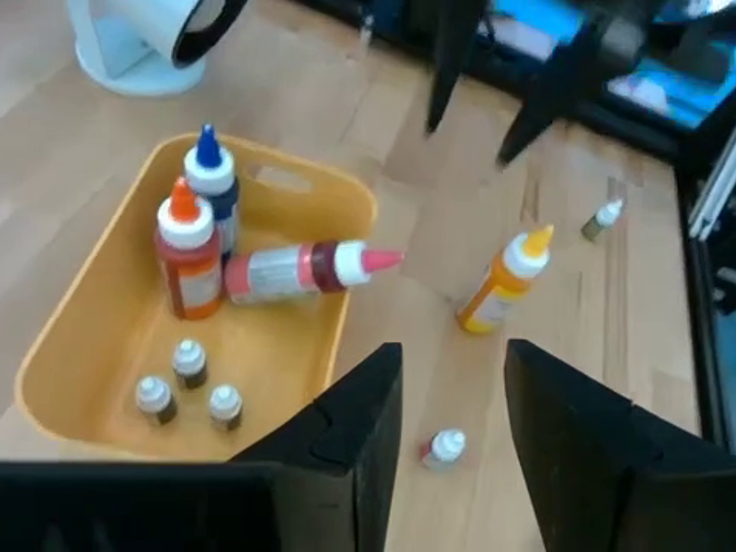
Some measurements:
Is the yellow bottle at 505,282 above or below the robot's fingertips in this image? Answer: above
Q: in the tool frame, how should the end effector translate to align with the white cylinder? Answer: left 8.3 inches; up 4.0 inches
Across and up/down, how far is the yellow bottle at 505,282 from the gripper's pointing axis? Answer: right 2.2 inches; down 2.6 inches
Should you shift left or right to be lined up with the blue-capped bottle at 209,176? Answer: left
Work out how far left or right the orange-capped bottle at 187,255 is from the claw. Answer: left 5.2 inches
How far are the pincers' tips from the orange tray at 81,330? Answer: 9.1 inches
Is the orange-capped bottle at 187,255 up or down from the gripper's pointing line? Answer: down
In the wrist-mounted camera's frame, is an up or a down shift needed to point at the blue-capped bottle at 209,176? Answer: up
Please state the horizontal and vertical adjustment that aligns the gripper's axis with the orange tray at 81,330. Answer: left 7.1 inches; down 2.3 inches
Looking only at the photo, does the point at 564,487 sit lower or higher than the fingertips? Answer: lower
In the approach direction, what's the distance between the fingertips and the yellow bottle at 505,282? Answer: 8.9 inches
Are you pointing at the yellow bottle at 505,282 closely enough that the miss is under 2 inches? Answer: no
